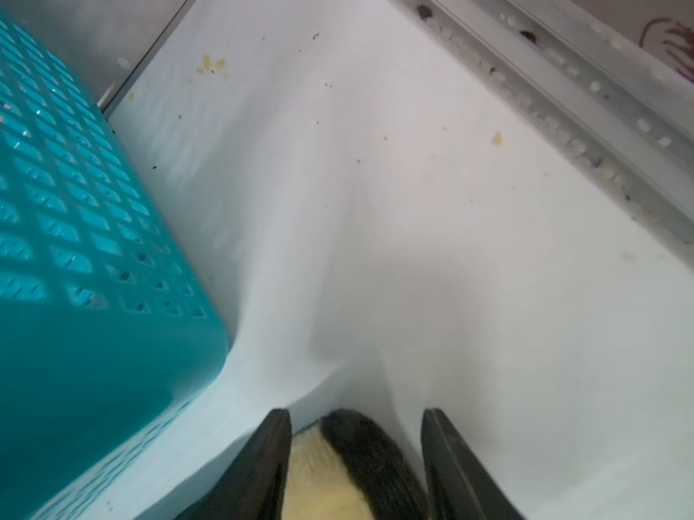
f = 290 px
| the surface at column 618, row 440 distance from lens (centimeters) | 8 |
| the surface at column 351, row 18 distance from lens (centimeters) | 12 |
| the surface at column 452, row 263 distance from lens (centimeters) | 10 |
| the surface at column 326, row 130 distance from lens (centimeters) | 12 |
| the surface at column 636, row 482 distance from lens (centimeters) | 8 |
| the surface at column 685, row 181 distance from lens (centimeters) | 8 |
